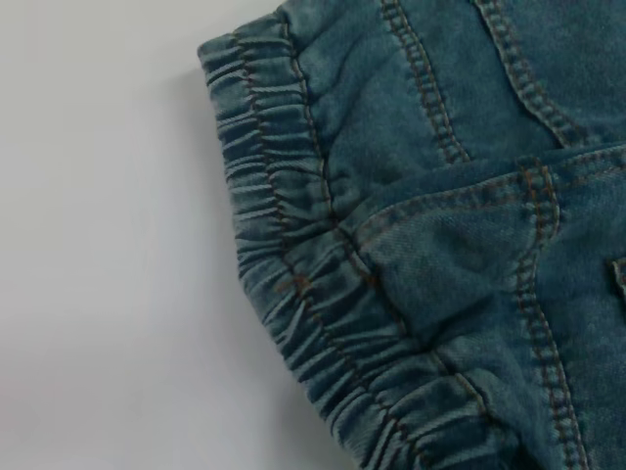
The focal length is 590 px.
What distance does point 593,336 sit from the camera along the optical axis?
233mm

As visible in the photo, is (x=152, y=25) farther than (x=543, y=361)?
Yes

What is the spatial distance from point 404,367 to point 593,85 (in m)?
0.15

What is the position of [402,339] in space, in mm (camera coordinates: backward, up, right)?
(-232, -39, 37)

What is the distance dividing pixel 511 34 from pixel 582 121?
55 mm

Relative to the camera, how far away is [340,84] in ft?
0.89

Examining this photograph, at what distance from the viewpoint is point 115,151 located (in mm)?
280

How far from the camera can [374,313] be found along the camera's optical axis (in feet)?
0.77

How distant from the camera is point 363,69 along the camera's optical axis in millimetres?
273

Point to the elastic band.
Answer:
[294, 285]

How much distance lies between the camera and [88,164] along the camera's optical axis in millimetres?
278

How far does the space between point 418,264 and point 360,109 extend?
78 millimetres

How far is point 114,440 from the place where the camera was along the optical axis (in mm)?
235

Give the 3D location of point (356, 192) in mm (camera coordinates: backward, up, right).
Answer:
(-254, 20, 21)

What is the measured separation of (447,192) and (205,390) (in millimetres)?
126

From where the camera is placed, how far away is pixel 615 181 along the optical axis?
0.24 metres

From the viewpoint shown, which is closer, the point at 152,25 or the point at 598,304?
the point at 598,304
